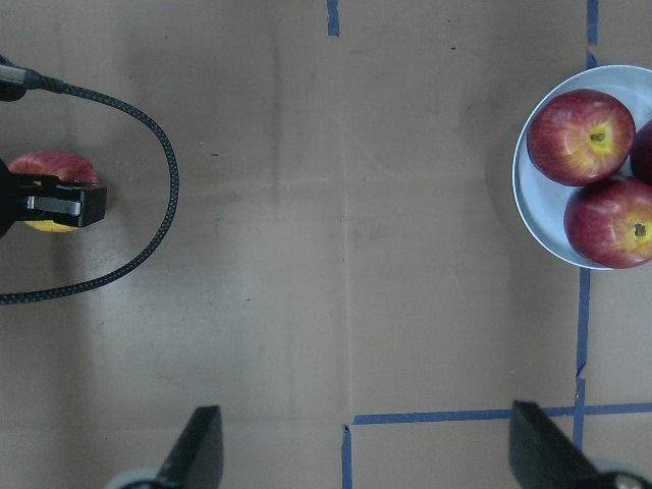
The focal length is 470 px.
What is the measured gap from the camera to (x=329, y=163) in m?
0.443

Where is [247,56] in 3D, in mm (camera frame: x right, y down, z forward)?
(-73, -172, 429)

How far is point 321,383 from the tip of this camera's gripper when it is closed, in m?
0.325

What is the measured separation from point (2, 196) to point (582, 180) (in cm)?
43.6

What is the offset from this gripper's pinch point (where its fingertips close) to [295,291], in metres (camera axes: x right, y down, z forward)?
(-0.043, -0.013, 0.300)

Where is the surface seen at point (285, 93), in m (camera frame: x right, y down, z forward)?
(-0.038, -0.140, 0.434)

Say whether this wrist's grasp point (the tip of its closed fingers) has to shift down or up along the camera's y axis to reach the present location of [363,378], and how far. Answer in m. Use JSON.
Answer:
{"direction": "down", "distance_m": 0.075}

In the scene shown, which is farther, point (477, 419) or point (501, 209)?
point (477, 419)

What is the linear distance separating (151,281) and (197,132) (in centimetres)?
14.9

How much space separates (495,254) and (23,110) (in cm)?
46.2

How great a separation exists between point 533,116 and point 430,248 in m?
0.148

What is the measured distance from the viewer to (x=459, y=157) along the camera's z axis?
1.455ft

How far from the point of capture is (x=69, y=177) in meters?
0.390

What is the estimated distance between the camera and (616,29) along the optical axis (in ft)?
1.403

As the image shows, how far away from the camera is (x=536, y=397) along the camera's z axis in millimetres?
479

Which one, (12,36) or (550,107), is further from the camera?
(12,36)

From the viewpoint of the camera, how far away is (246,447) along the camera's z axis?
483 millimetres

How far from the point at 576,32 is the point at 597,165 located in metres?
0.142

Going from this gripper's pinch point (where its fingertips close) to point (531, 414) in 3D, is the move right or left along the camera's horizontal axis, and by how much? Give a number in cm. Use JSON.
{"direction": "right", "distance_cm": 4.6}

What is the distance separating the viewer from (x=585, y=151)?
37.2 centimetres

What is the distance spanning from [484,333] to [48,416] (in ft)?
1.458

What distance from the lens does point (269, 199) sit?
1.469 feet

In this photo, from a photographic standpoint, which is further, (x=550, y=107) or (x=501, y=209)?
(x=501, y=209)

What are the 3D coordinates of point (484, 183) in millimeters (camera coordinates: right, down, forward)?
(148, -59, 447)

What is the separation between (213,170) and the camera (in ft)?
1.455
